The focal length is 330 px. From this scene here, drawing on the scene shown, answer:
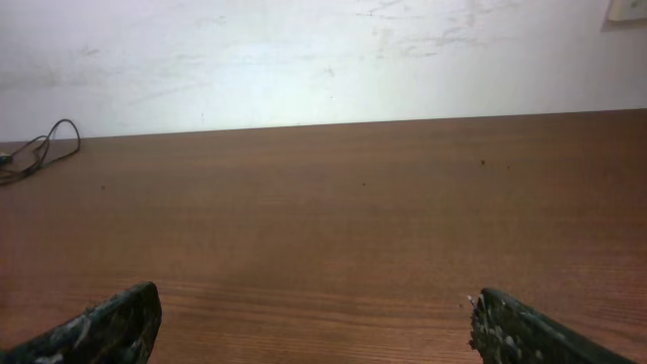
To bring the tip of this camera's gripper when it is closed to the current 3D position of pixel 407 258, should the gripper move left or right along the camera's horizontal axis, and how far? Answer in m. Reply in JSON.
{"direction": "right", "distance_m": 0.087}

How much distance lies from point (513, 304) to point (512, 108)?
595 millimetres

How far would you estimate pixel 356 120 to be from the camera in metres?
0.624

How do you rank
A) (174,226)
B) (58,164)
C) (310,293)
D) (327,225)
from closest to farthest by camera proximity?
(310,293) → (327,225) → (174,226) → (58,164)

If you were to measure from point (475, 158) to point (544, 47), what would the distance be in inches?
8.95

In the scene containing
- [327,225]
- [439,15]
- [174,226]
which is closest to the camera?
[327,225]

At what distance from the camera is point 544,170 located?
0.426 m

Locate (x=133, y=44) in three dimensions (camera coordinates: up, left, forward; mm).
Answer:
(251, 345, 601)

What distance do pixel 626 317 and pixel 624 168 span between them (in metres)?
0.248

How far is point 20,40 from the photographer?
2.048ft

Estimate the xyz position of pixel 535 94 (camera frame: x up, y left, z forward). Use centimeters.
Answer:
(14.8, -36.7, 55.6)

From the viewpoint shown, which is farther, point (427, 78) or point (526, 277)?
point (427, 78)

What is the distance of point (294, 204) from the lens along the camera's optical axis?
0.424 m

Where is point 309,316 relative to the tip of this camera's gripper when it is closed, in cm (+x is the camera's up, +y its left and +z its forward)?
(-8.2, 0.9, 18.8)

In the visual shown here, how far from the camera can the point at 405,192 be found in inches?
16.53

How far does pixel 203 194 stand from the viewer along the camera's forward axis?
0.471 metres

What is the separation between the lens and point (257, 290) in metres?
0.314

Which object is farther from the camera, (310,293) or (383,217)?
(383,217)

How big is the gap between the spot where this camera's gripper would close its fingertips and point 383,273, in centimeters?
23.4

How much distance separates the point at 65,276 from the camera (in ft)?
1.180

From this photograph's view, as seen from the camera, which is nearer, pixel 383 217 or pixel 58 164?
pixel 383 217

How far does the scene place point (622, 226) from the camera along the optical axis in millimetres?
327

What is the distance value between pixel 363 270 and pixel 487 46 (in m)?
0.432

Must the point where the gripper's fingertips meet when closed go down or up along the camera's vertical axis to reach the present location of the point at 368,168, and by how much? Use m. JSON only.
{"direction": "up", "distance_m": 0.053}

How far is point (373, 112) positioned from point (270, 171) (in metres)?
0.233

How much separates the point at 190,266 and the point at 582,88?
0.655 metres

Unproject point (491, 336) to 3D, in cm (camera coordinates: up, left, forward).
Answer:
(-4.1, -4.5, 8.6)
